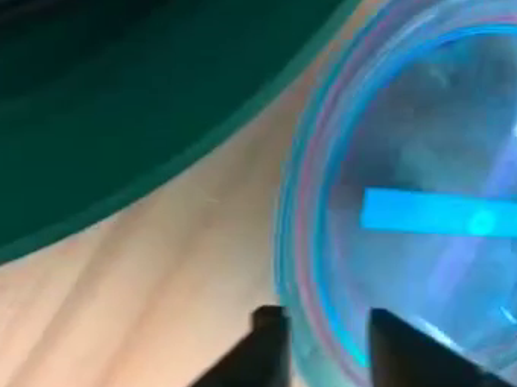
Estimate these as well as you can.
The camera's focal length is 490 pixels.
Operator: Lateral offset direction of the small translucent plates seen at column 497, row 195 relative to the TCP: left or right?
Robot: right
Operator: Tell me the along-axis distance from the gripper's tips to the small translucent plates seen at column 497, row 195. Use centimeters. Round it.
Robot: 6
